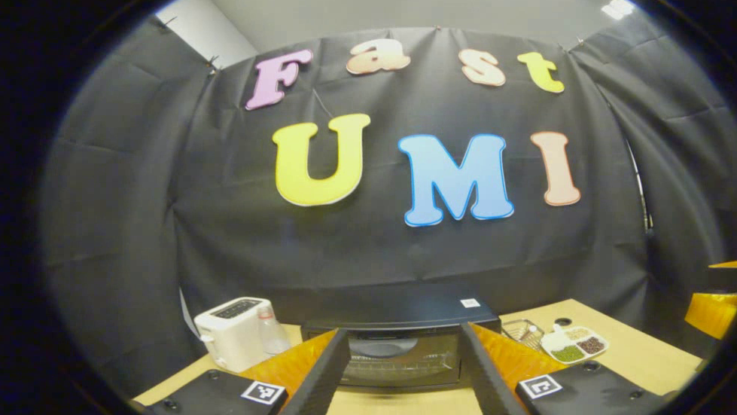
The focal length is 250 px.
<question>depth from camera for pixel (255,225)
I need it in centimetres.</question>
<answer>77.0 centimetres, roughly.</answer>
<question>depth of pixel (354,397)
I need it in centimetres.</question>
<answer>The depth is 32.0 centimetres.</answer>
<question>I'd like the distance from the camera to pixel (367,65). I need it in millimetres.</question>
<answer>About 822 millimetres from the camera.</answer>
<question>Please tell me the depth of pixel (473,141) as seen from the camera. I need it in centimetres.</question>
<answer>That's 72.9 centimetres.</answer>
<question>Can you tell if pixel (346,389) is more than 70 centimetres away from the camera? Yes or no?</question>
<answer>no</answer>
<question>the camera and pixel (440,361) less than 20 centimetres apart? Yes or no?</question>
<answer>no</answer>
